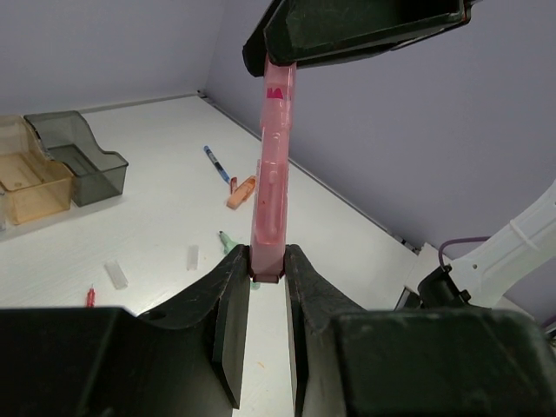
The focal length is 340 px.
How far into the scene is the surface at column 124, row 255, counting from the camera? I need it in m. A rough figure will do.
0.47 m
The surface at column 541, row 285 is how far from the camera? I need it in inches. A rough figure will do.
28 in
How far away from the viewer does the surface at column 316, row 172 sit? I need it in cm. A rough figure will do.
88 cm
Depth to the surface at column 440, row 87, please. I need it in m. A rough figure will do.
0.66 m
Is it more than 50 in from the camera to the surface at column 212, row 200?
No
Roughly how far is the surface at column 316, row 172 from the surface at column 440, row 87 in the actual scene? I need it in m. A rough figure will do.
0.34 m
